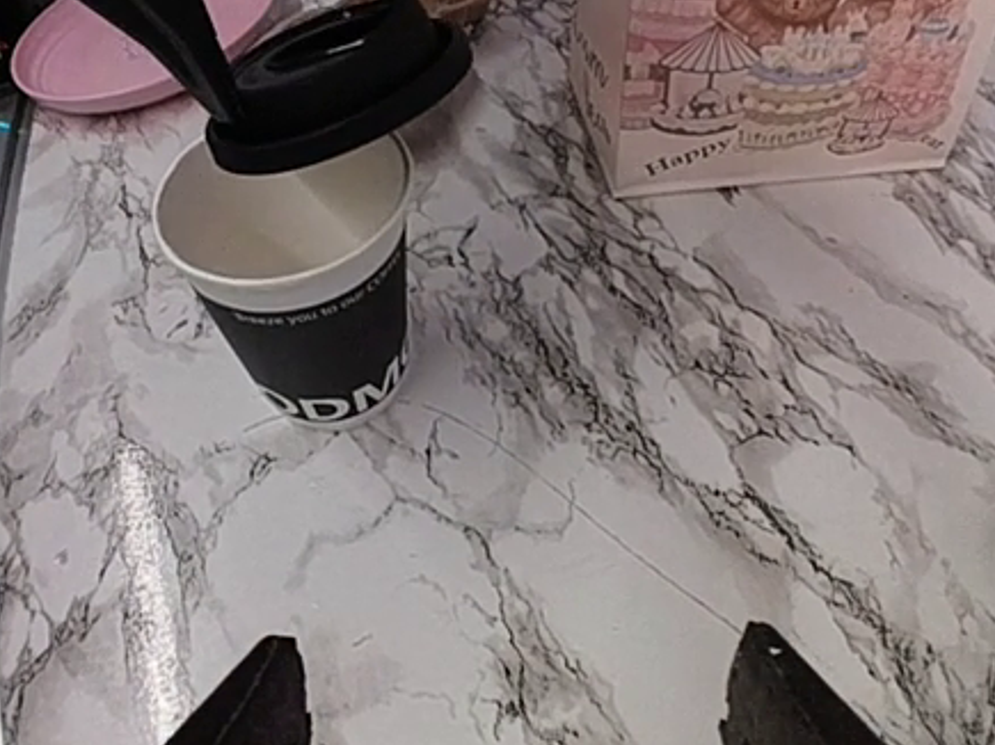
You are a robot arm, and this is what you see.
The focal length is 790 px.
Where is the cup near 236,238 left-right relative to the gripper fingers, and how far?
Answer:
left 9.3 centimetres
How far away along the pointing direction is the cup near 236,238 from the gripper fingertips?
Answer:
17.6 centimetres
